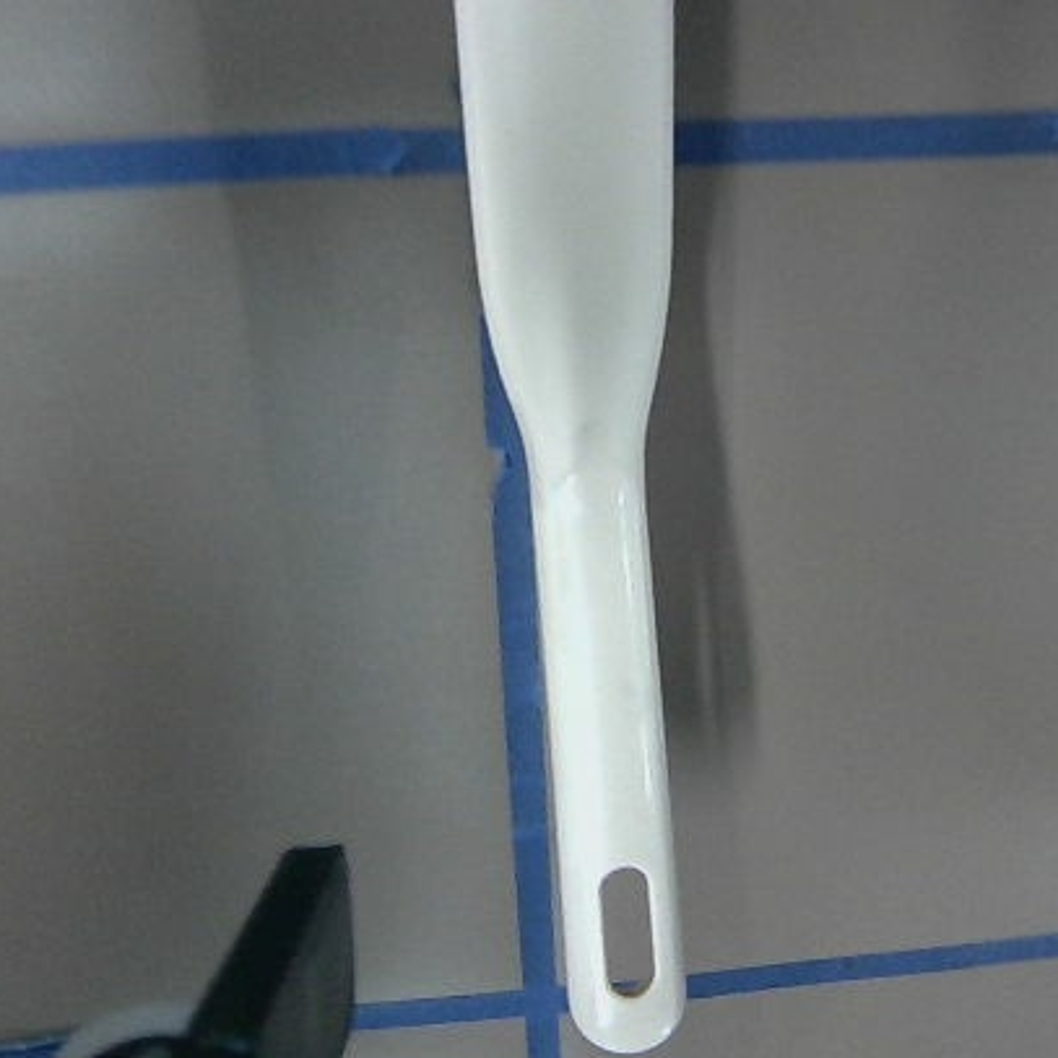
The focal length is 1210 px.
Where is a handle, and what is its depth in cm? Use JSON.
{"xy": [588, 516], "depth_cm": 24.7}
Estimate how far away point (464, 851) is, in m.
0.332
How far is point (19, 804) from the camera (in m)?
0.310
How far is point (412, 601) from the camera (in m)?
0.303
